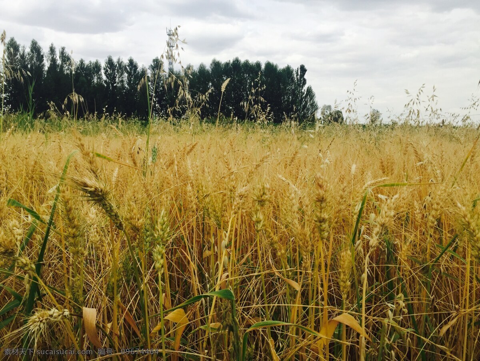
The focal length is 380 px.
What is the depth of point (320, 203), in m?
0.581
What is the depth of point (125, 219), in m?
0.587
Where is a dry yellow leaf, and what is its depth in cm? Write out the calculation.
Location: (91, 326)
Edge pixels: (87, 307), (97, 348)
Apparent size = √((97 - 87)² + (348 - 307)²) = 42 px
Real size ≈ 6.5 cm
Distance = focal length × real size / apparent size = 380 × 6.5 / 42 = 58.8 cm
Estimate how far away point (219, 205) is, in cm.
61.9
